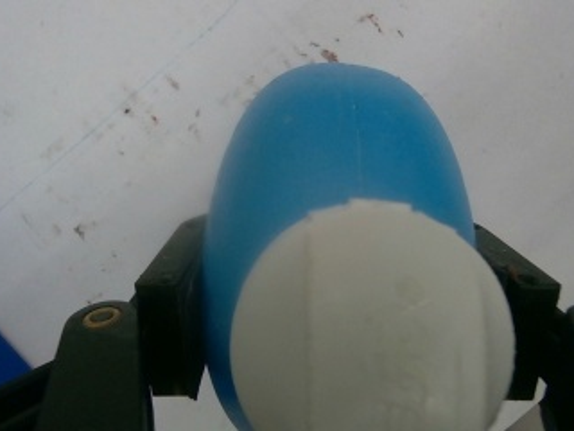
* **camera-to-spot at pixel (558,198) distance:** 232 mm.
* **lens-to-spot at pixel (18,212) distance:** 230 mm.
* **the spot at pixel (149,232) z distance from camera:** 230 mm.
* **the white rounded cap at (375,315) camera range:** 54 mm.
